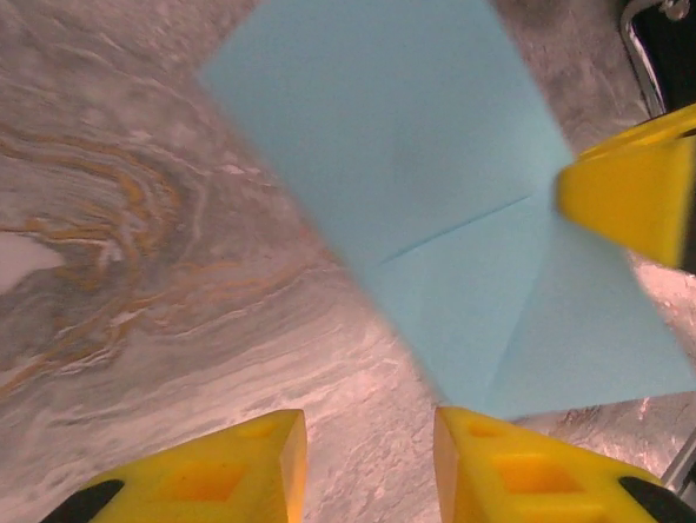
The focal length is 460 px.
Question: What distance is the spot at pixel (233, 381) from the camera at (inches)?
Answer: 6.9 inches.

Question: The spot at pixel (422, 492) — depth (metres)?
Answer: 0.211 metres.

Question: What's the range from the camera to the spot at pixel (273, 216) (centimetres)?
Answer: 18.6 centimetres.

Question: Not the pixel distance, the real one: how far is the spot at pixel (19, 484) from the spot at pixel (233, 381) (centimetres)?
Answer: 7.1 centimetres.

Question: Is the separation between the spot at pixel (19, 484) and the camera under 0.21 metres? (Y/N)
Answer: Y.

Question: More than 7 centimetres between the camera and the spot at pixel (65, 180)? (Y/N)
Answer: Y.

